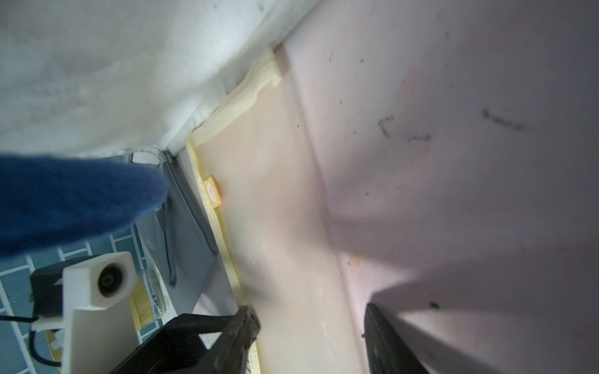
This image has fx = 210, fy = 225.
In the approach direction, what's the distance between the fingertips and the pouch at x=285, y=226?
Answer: 0.034 meters forward.
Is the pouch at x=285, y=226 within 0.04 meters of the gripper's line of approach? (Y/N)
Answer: Y
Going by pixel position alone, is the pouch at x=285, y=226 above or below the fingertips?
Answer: Above.
